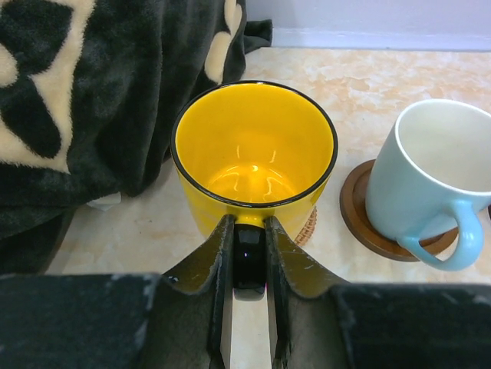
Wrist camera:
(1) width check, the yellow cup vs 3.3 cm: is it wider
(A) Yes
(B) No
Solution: (A) Yes
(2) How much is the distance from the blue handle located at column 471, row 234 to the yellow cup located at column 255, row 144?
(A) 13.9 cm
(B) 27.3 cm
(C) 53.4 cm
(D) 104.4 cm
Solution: (A) 13.9 cm
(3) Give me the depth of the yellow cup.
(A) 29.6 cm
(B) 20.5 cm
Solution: (B) 20.5 cm
